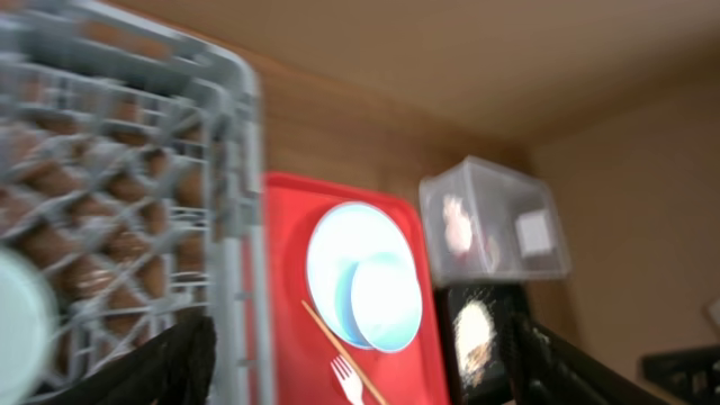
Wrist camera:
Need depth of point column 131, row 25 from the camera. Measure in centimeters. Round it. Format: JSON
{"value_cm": 28}
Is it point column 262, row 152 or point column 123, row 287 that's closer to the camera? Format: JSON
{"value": "point column 123, row 287"}
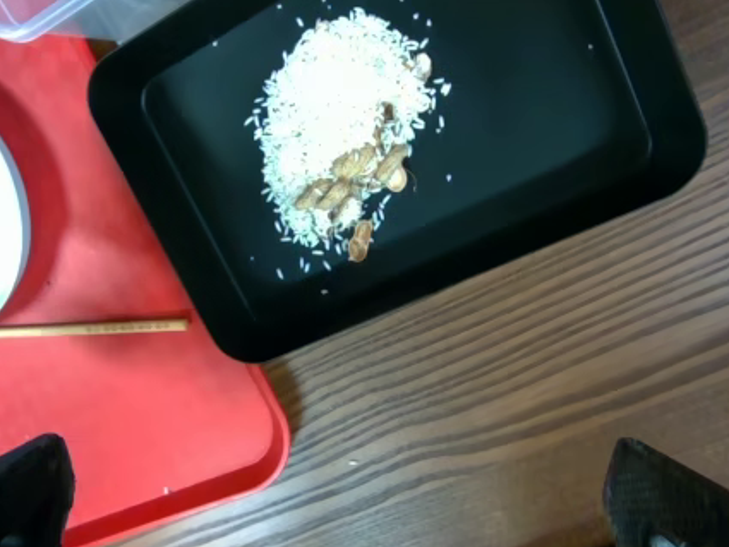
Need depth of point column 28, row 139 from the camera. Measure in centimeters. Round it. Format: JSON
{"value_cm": 34}
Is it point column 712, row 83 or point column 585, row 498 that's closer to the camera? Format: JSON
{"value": "point column 712, row 83"}
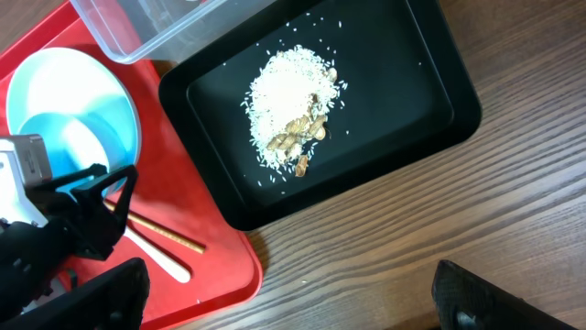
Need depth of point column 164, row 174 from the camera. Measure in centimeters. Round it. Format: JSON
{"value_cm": 37}
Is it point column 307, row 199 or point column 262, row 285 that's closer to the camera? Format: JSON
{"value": "point column 307, row 199"}
